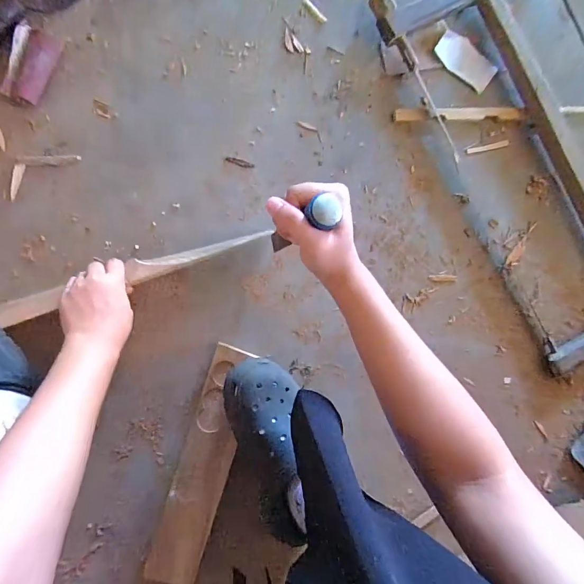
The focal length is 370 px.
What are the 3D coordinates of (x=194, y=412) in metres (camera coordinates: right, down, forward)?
(-0.139, 0.172, 0.530)

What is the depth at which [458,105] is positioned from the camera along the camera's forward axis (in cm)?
56.5

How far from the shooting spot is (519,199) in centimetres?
58.4

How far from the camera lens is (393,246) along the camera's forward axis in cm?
56.5

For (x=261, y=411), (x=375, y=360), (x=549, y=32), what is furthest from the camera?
(x=549, y=32)

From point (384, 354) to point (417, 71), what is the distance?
438 millimetres

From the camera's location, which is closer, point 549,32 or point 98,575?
point 98,575

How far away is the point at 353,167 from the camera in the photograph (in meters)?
0.557

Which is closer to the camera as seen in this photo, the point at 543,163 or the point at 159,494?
the point at 159,494

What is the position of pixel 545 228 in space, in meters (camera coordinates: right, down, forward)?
(0.397, -0.099, 0.582)

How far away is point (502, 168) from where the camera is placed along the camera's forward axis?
583mm

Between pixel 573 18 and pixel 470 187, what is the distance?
30.0 centimetres

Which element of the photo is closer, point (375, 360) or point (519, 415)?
point (375, 360)

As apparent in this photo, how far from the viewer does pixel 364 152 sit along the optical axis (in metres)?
0.558

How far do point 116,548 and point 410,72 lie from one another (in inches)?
31.48

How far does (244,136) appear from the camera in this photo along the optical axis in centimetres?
54.1

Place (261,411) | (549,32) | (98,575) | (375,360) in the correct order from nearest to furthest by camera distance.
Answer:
(375,360) < (261,411) < (98,575) < (549,32)

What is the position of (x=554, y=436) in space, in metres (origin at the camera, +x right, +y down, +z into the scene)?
(0.406, 0.223, 0.575)

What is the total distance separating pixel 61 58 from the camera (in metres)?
0.505

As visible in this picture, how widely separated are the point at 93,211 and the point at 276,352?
32.8 centimetres

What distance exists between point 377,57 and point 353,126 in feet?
0.364

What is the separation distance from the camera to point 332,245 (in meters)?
0.324

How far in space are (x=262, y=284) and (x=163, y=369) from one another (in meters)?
0.189
